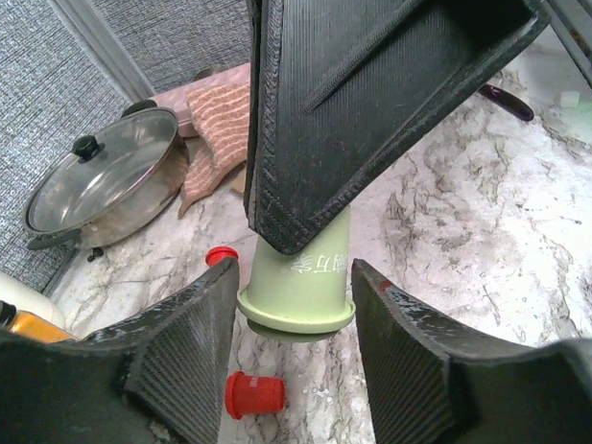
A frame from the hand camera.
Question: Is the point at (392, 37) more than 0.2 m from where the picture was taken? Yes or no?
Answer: No

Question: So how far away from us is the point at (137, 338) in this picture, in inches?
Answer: Roughly 2.9 in.

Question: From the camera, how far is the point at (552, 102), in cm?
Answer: It's 40.8 cm away.

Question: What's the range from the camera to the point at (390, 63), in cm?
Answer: The camera is 9.3 cm from the point at (390, 63).

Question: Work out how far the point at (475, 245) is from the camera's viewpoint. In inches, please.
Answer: The depth is 13.1 in.

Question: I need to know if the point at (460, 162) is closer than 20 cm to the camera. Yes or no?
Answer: No

